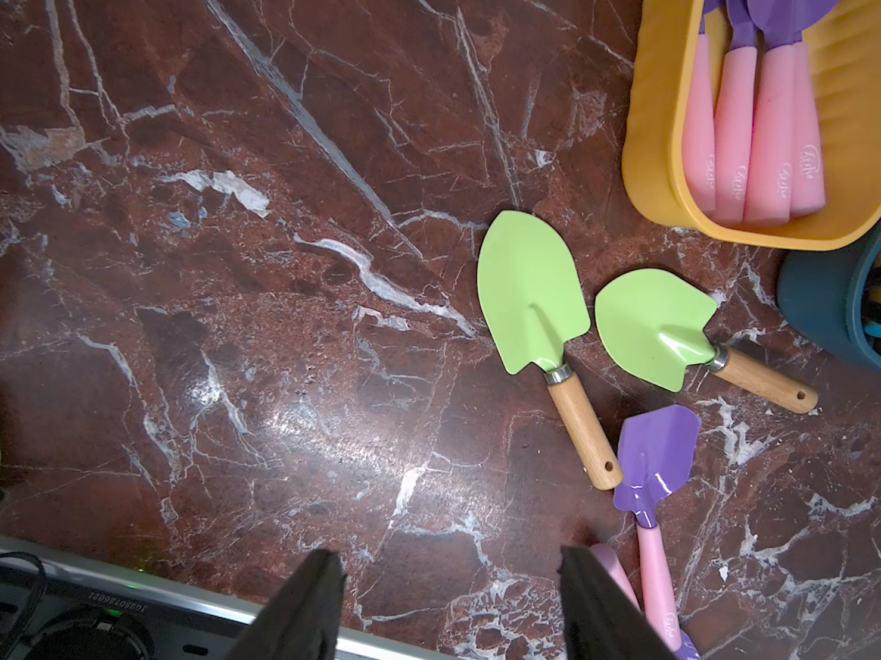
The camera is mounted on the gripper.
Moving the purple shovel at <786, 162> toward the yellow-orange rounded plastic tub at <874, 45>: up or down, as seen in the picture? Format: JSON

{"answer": "up"}

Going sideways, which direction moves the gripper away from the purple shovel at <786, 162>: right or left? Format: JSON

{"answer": "left"}

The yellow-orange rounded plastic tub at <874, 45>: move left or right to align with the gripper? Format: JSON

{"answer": "left"}

